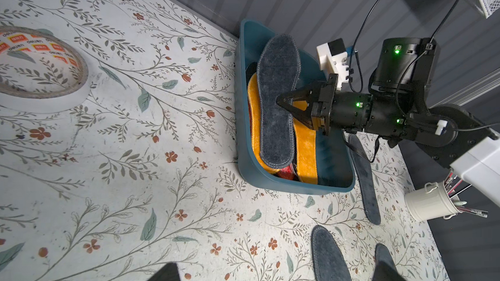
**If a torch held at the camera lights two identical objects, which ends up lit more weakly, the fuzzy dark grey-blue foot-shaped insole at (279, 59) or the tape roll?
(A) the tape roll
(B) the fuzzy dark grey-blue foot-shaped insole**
(B) the fuzzy dark grey-blue foot-shaped insole

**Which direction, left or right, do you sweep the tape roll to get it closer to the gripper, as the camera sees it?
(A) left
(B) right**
(B) right

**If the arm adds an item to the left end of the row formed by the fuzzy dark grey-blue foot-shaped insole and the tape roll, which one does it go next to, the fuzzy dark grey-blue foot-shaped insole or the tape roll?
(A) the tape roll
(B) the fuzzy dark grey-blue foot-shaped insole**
(A) the tape roll

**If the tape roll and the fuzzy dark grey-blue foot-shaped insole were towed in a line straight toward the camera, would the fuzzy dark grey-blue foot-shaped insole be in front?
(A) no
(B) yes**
(A) no

